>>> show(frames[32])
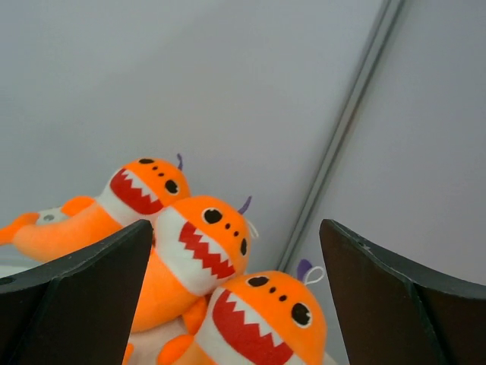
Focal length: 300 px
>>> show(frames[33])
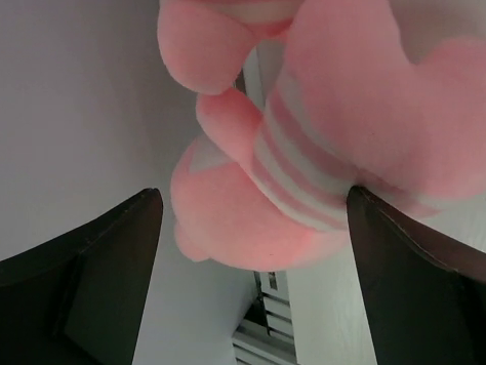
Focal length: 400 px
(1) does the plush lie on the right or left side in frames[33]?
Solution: Right
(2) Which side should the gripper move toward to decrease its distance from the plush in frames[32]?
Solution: Left
